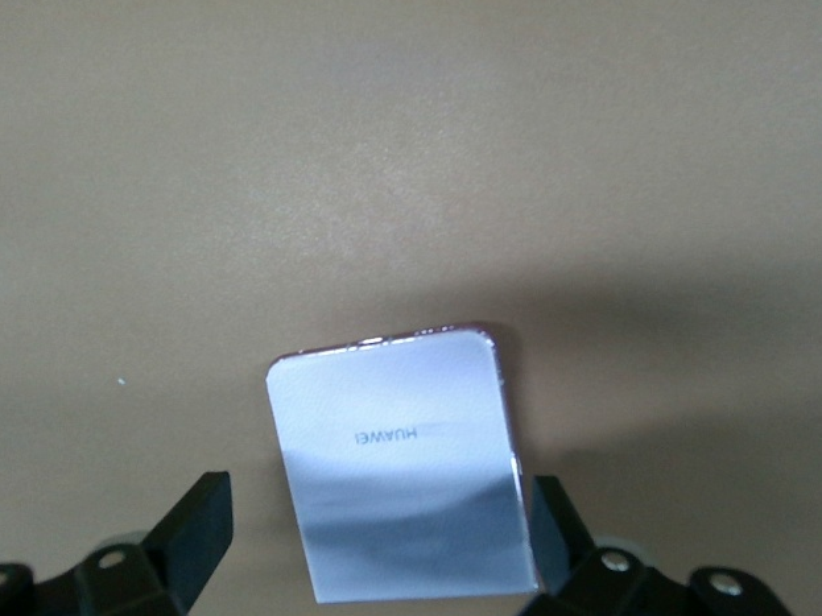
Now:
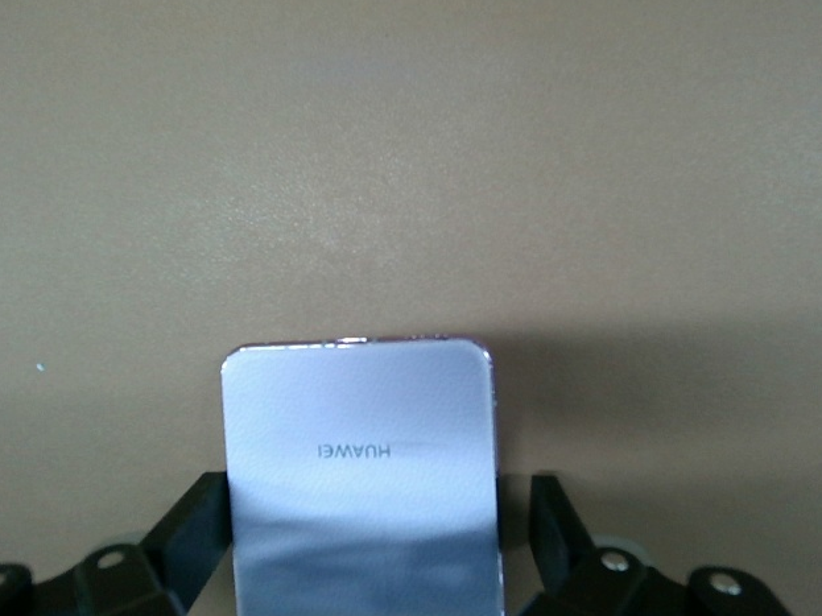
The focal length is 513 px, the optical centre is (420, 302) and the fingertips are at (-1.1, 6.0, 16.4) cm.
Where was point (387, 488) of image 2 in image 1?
[418, 464]
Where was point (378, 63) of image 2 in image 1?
[372, 84]
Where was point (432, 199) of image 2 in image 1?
[434, 204]
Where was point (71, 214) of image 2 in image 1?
[127, 249]
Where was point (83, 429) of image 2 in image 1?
[163, 430]
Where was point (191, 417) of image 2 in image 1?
[249, 413]
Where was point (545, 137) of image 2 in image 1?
[534, 135]
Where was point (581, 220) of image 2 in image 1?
[573, 210]
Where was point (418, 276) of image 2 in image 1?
[429, 274]
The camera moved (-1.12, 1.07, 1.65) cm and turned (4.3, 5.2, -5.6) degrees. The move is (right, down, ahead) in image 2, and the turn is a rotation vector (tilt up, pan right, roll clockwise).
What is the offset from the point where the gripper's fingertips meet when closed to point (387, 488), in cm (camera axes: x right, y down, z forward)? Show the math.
Match in image 1: (418, 464)
Lens distortion: small
Without the rotation = (418, 464) rotated by (-4.3, -5.2, 5.6) degrees = (352, 505)
Disparity in x = 352 - 387 = -35 px
Pixels from centre = 352 - 420 = -68 px
Depth = (focal length * move right - pixels from centre * move ahead) / disparity = (513 * (-1.12) - (-68) * 1.65) / (-35) = (-574.56 - (-112.2)) / (-35) = -462.36 / (-35) = 13.2 cm
Right of the camera = (x - centre x) * depth / focal length = (387 - 420) * 13.2 / 513 = -0.8 cm
Down from the camera = (y - centre y) * depth / focal length = (488 - 302) * 13.2 / 513 = 4.8 cm
From the fingertips = (right, down, depth) - fingertips = (-0.8, 4.8, 13.2) - (-1.1, 6.0, 16.4) = (0.3, -1.2, -3.2) cm
Would closing now pinch that exact spot? maybe
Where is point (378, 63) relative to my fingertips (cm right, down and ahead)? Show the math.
Match in image 1: (372, 84)
Lens distortion: small
Without the rotation = (372, 84) rotated by (-4.3, -5.2, 5.6) degrees = (346, 120)
Disparity in y = 120 - 63 = 57 px
Pixels from centre = 120 - 302 = -182 px
Depth = (focal length * move down - pixels from centre * move ahead) / disparity = (513 * 1.07 - (-182) * 1.65) / 57 = (548.91 - (-300.3)) / 57 = 849.21 / 57 = 14.9 cm
Right of the camera = (x - centre x) * depth / focal length = (378 - 420) * 14.9 / 513 = -1.2 cm
Down from the camera = (y - centre y) * depth / focal length = (63 - 302) * 14.9 / 513 = -6.9 cm
From the fingertips = (right, down, depth) - fingertips = (-1.2, -6.9, 14.9) - (-1.1, 6.0, 16.4) = (-0.1, -12.9, -1.5) cm
Would closing now pinch that exact spot? no
